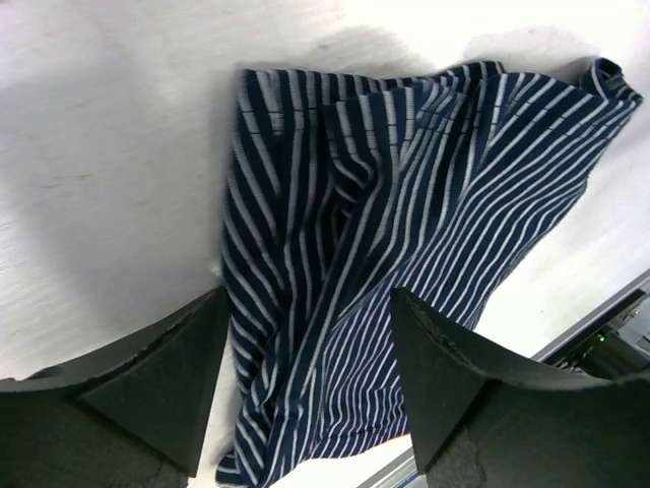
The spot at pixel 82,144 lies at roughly 10.1 centimeters from the camera.
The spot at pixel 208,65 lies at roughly 10.6 centimeters from the camera.
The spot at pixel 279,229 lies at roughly 13.9 centimeters from the camera.
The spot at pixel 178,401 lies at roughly 9.9 centimeters from the camera.
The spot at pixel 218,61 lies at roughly 10.6 centimeters from the camera.
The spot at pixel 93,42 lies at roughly 9.1 centimeters from the camera.
